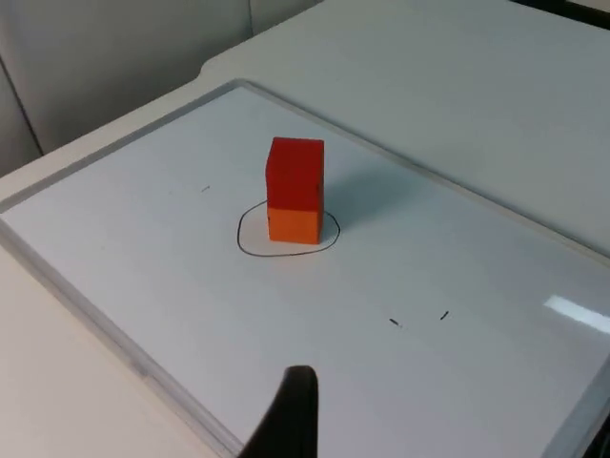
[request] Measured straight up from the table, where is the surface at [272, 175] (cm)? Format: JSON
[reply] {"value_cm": 9.6}
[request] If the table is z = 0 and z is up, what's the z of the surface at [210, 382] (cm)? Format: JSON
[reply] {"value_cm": 0.0}
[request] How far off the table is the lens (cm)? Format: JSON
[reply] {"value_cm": 42.6}
